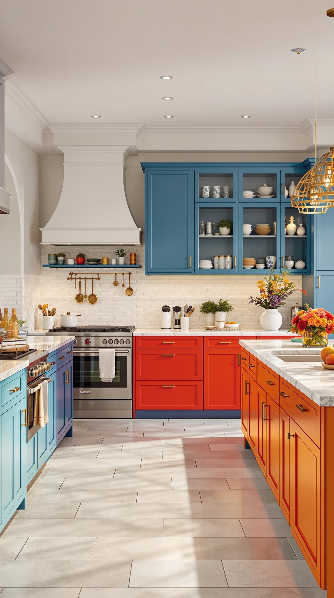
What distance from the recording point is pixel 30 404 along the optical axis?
137 inches

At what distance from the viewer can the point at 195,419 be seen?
5.86m

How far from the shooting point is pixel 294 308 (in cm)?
636

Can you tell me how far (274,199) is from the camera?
617 centimetres

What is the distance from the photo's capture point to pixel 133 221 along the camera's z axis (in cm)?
599

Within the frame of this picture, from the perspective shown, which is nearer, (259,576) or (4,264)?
(259,576)

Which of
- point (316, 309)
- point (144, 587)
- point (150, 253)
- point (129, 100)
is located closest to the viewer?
point (144, 587)

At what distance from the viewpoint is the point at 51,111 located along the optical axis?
547cm

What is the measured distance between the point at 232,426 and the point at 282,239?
7.70 feet

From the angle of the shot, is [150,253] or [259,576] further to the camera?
[150,253]

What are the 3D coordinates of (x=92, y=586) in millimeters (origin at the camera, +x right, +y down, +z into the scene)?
(-370, 1418, 2467)

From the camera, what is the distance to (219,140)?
241 inches

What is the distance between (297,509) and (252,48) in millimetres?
3399

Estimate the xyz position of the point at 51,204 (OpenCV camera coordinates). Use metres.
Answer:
(-1.50, -1.22, 6.48)

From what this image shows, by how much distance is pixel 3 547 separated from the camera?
2.86 m

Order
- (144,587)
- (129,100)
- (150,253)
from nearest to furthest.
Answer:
(144,587)
(129,100)
(150,253)

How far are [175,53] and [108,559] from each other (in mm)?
3716

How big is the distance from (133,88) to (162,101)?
442mm

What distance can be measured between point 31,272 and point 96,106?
2.09m

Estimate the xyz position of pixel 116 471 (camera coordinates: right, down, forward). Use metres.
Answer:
(-0.41, 1.40, 4.06)

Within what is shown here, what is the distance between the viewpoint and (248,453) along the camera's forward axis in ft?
14.8

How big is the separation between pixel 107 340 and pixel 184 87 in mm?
2807

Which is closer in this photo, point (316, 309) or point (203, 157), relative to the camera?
point (316, 309)
